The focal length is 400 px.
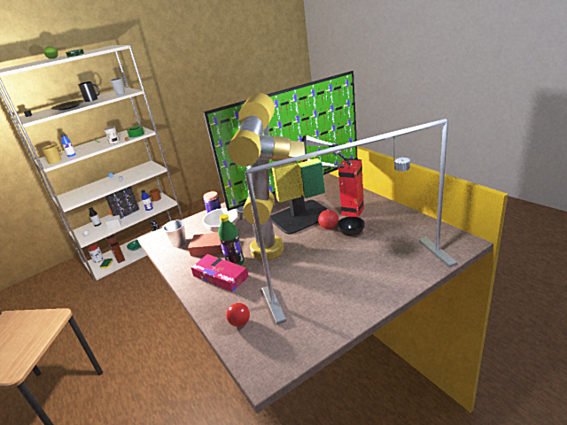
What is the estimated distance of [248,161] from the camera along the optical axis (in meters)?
1.11

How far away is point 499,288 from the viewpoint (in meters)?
2.33

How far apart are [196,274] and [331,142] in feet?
2.31

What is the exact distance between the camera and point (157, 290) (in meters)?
2.74

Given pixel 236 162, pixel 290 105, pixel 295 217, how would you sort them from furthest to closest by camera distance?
pixel 295 217 > pixel 290 105 > pixel 236 162

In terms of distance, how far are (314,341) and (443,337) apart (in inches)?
35.05

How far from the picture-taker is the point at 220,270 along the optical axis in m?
1.30

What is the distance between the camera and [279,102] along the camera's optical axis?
1356mm

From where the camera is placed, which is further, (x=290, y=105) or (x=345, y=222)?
(x=345, y=222)

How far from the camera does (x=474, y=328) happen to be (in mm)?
1513

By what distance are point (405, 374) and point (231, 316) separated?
1.21 m

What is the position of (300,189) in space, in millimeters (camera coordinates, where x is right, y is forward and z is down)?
(44, 1030, -61)

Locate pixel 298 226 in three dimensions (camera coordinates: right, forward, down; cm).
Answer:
(5.5, 152.8, 5.2)

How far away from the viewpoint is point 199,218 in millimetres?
1710

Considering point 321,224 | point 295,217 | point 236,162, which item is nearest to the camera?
point 236,162

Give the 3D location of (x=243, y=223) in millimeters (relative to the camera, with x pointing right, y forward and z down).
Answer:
(-165, 1621, 45)

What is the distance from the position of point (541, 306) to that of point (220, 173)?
6.297ft

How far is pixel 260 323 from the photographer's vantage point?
1128 mm

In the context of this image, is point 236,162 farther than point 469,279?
No

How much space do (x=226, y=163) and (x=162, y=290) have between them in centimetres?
168.5

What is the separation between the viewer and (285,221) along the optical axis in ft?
5.15

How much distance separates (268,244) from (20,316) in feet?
4.75
